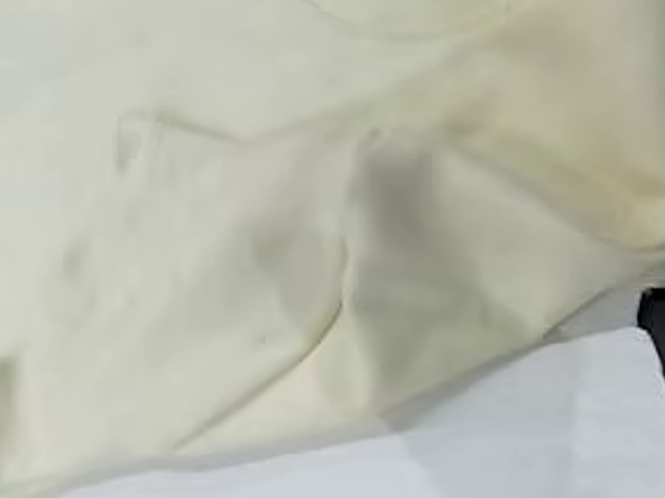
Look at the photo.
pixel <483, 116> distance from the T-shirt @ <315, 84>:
0.058 m
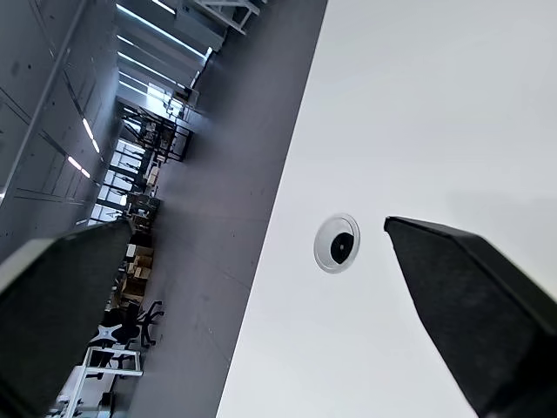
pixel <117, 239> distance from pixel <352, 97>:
0.365 m
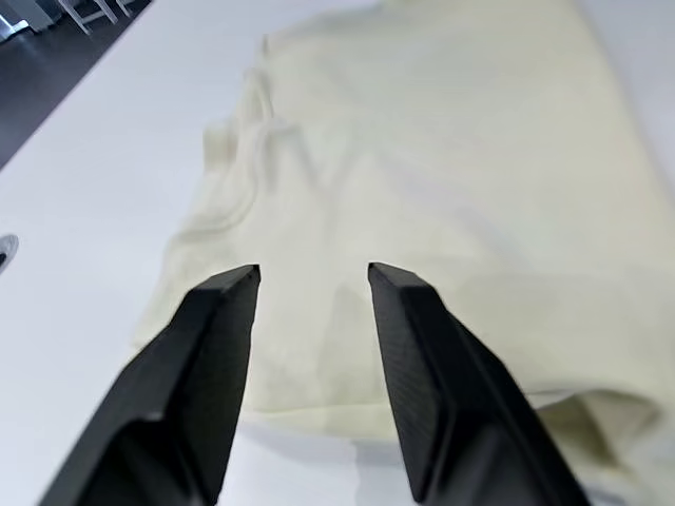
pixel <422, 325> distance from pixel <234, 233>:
0.181 m
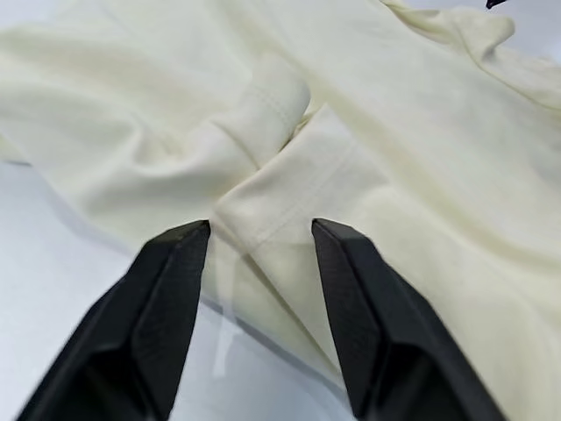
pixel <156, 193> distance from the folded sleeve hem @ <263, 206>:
0.041 m
